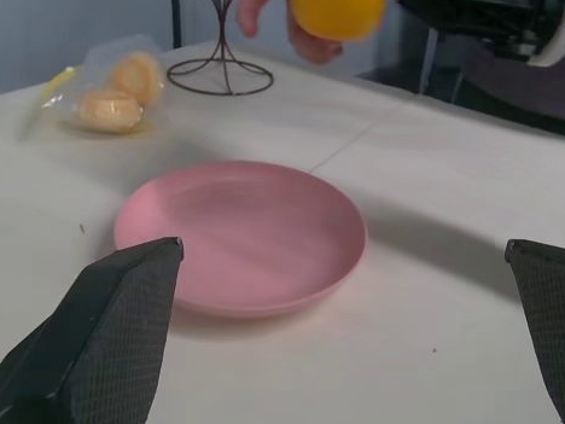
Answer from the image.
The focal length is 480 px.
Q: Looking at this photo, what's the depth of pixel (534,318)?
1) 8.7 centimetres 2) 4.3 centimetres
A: 1
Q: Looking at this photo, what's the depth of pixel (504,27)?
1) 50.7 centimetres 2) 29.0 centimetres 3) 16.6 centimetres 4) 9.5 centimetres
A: 2
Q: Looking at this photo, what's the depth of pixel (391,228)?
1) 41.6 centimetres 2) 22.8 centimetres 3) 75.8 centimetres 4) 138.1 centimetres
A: 1
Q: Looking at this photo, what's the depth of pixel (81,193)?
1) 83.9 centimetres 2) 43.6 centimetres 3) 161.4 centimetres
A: 2
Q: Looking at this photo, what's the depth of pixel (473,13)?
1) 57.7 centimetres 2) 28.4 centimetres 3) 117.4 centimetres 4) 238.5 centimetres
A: 2
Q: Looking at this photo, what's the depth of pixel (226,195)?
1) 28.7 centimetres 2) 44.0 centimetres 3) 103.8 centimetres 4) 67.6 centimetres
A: 2
